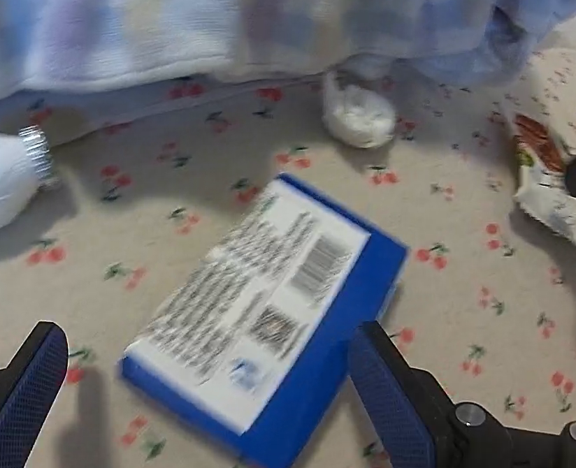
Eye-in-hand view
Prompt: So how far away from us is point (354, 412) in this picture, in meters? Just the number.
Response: 0.142

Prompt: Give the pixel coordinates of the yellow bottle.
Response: not found

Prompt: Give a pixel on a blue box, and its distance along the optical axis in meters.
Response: (265, 316), 0.127m

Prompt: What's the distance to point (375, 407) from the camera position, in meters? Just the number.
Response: 0.100

